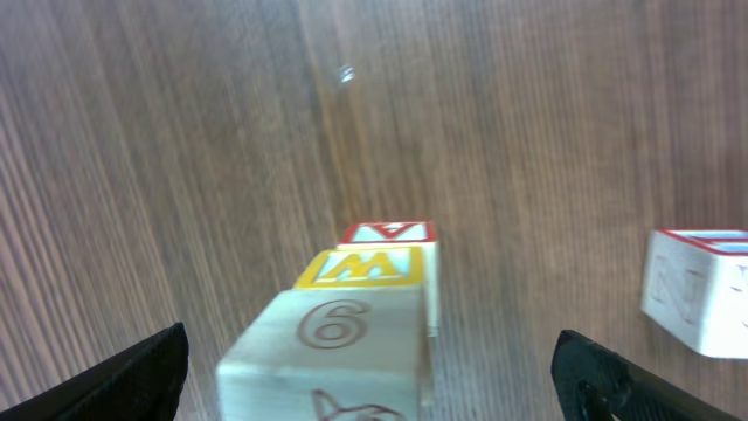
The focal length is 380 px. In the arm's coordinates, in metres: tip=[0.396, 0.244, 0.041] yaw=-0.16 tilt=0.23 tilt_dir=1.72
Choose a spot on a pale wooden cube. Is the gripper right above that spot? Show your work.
Pale wooden cube: pixel (694, 298)
Where the gripper would land: (380, 272)
Error right in the picture ≈ 0.094 m
Error up in the picture ≈ 0.006 m, ignoring height (the point only appears below the landing spot because of the viewpoint)
Picture right, in the arm's axes = (cos(yaw), sin(yaw)) = (cos(-0.16), sin(-0.16)) = (0.987, -0.159)
Picture up, in the arm's axes = (-sin(yaw), cos(yaw)) = (0.159, 0.987)
Move = error right × picture right + error up × picture up = 0.094 × (0.987, -0.159) + 0.006 × (0.159, 0.987) = (0.094, -0.009) m
Target = tip + move = (0.396, 0.244) + (0.094, -0.009) = (0.490, 0.235) m
Length of the move = √(0.094² + (-0.009)²) = 0.094 m
Lined up (within 0.02 m)? 0.094 ≥ 0.02, so no
